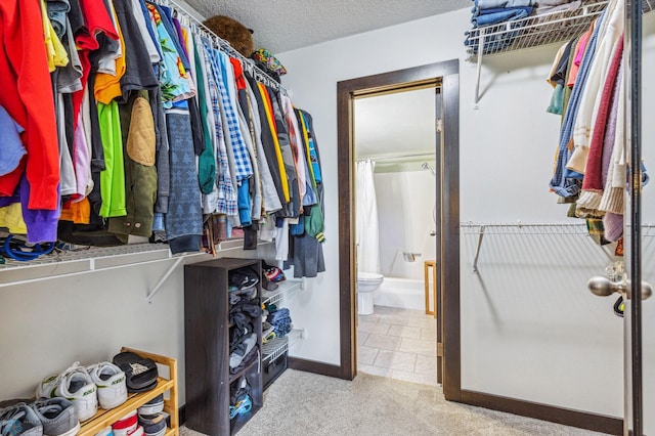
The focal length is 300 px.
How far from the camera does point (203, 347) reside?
1.54m

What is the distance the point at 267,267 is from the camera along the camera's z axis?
2.14 meters

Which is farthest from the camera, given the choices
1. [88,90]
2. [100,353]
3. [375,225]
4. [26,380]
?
[375,225]

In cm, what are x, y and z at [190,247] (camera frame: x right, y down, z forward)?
(-46, 10, 103)

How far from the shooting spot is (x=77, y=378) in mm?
1031

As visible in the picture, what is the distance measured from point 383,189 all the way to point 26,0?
4.21 meters

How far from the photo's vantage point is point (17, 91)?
2.06 ft

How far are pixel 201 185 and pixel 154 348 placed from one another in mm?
940

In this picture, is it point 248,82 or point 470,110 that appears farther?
point 470,110

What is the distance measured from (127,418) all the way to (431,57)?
2.30m

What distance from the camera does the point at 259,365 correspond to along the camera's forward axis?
1739 mm

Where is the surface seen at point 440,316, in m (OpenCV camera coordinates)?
(0.74, 0.65, 2.00)

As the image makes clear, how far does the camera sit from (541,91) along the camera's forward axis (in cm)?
163

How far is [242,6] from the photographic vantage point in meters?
1.74

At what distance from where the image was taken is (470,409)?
1.74 meters

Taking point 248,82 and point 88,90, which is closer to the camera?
point 88,90

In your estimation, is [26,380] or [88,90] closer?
[88,90]

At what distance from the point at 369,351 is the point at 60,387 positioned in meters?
2.04

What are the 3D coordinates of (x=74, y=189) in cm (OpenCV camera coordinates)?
(-60, -7, 72)

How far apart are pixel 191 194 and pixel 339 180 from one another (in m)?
1.22

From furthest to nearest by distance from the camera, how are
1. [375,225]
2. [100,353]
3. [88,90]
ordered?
1. [375,225]
2. [100,353]
3. [88,90]

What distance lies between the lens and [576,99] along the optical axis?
3.26 ft

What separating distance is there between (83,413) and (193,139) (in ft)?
3.11
